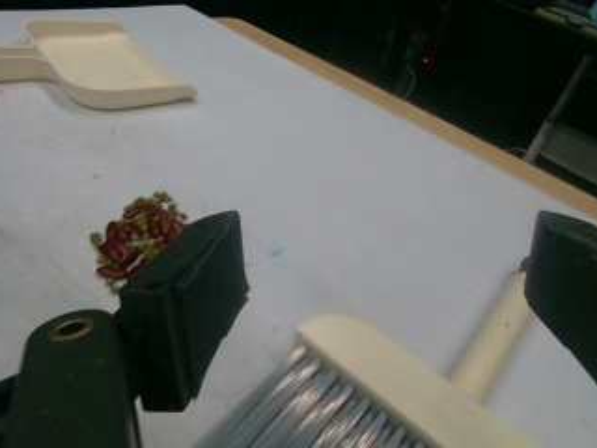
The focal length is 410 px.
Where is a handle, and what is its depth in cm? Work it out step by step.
Pixel: (476, 370)
Edge pixels: (486, 322), (515, 338)
Size in pixels = sqrt((515 - 486)^2 + (338 - 322)^2) = 33 px
True size: about 2.0 cm
Distance from the camera = focal length * true size / size in pixels = 410 * 2.0 / 33 = 24.8 cm
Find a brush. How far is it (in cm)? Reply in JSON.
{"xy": [353, 394], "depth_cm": 18.5}
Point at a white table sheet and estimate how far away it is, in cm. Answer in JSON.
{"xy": [388, 221], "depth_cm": 31.7}
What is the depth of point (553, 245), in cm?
8.7
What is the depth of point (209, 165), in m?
0.319
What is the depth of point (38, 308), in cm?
19.6
